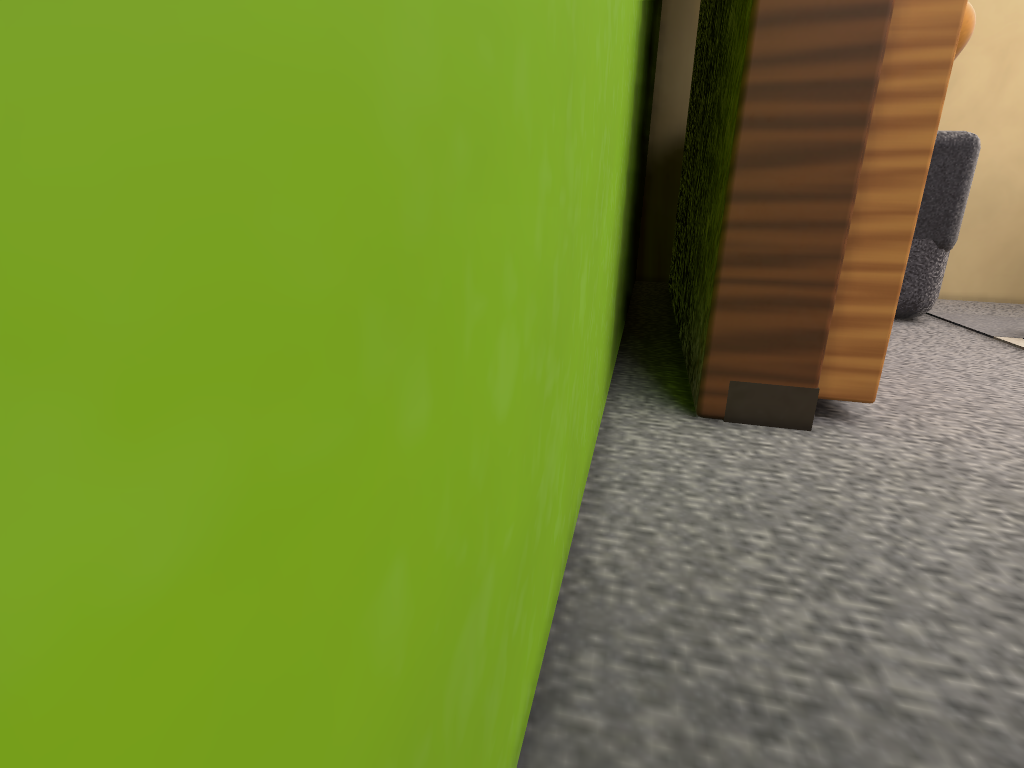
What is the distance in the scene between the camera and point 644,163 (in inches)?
98.79

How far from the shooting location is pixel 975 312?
2.516m

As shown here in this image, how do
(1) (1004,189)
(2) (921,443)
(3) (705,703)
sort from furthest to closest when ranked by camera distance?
(1) (1004,189), (2) (921,443), (3) (705,703)

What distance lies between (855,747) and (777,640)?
4.25 inches

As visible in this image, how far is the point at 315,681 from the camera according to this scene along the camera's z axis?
0.352 ft

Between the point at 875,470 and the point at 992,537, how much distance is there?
18.8 cm

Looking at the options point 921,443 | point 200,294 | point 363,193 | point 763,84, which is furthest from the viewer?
point 921,443

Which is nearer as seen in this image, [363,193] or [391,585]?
[363,193]

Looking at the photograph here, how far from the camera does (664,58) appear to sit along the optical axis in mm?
2899

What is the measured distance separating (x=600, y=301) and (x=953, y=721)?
1.698 feet

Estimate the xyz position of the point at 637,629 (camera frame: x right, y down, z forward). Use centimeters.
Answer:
(11.5, 22.5, 52.7)

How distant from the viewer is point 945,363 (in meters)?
1.575

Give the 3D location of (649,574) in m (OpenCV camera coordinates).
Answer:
(0.145, 0.201, 0.608)

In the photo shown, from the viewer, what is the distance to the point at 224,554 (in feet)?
0.259

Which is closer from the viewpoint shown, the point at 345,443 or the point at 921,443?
the point at 345,443

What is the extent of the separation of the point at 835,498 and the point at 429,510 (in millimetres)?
791

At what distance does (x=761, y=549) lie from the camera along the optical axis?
66.1cm

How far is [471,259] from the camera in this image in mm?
176

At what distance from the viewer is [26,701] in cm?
5.4

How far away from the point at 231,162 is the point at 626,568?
2.000 ft

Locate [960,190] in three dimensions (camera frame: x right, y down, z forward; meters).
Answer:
(1.577, -0.680, 2.026)

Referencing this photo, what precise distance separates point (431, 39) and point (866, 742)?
0.527 meters

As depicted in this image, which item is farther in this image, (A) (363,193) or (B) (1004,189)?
(B) (1004,189)
